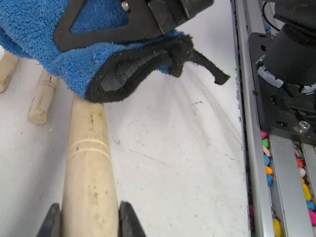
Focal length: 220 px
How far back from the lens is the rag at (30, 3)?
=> 134 mm
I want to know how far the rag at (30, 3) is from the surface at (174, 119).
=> 201 mm
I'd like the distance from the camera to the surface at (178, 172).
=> 241 mm
